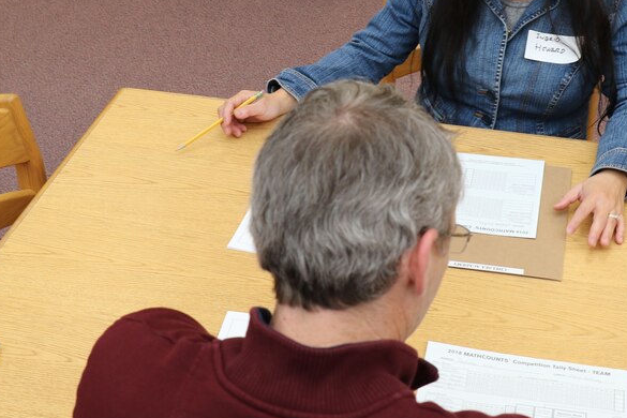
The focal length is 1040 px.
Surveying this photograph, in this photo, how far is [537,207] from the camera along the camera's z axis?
1592mm

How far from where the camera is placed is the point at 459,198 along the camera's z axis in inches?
39.6

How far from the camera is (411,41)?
1.99 m

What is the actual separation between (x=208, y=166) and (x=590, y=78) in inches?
27.6

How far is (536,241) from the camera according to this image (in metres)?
1.53

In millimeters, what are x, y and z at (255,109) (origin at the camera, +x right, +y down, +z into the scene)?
(-98, -168, 1771)

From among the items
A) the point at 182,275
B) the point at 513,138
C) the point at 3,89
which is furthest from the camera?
the point at 3,89

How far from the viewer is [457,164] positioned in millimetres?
1002

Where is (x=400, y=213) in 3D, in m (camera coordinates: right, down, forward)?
(0.08, 0.00, 0.92)

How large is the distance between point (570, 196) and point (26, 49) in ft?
8.04

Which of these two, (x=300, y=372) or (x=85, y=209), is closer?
(x=300, y=372)

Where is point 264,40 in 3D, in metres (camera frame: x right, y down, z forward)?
(-0.17, -0.58, 3.55)

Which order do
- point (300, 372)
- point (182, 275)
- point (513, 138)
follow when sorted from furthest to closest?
point (513, 138) > point (182, 275) > point (300, 372)

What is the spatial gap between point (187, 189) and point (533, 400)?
0.66 metres

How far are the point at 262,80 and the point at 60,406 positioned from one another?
2133 millimetres

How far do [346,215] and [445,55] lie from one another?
1033 mm

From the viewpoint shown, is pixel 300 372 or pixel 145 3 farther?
pixel 145 3

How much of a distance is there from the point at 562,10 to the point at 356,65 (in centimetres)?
39

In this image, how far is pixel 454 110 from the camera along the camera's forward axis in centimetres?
198

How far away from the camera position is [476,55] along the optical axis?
188cm

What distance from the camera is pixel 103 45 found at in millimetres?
3551

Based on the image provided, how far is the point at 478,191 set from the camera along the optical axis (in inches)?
64.2

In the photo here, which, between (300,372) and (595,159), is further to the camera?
(595,159)
